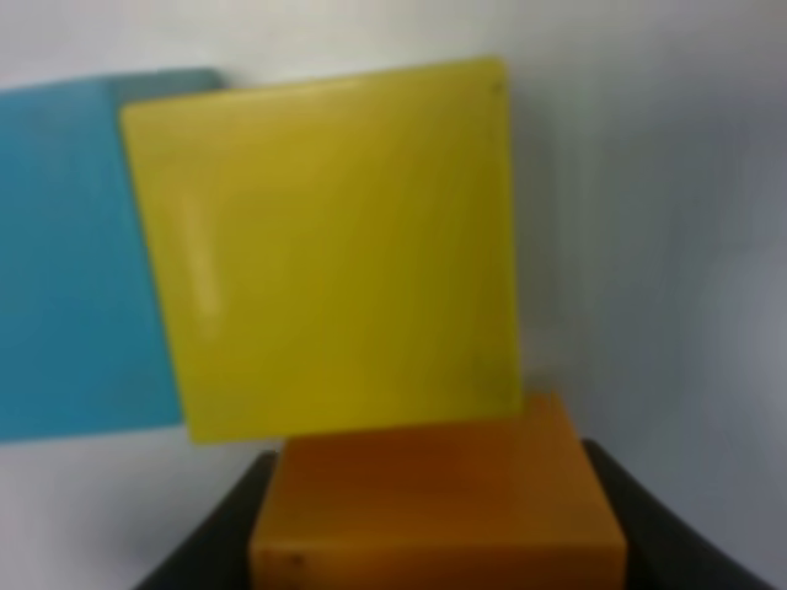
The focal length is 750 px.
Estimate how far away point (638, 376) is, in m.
0.137
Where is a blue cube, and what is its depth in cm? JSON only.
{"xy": [86, 369], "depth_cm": 9.8}
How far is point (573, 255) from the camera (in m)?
0.130
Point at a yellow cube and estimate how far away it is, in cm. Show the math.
Location: (326, 220)
Edge pixels: (312, 83), (355, 429)
Span in the image = sqrt((355 - 312)^2 + (429 - 83)^2) = 349 px
Actual span ≈ 4.2 cm
Depth = focal length * actual span / span in the image = 750 * 4.2 / 349 = 9.0 cm
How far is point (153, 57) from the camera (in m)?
0.120
